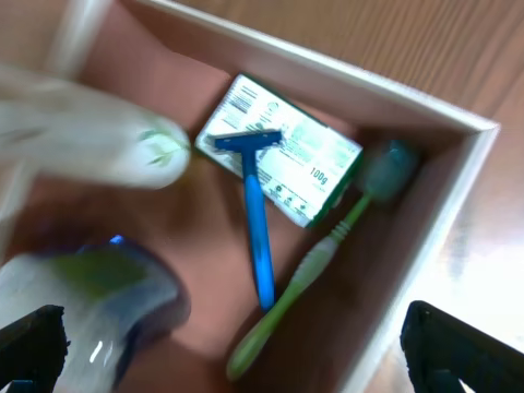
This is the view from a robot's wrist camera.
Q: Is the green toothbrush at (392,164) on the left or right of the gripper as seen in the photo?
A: right
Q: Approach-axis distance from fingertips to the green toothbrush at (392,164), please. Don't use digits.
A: five inches
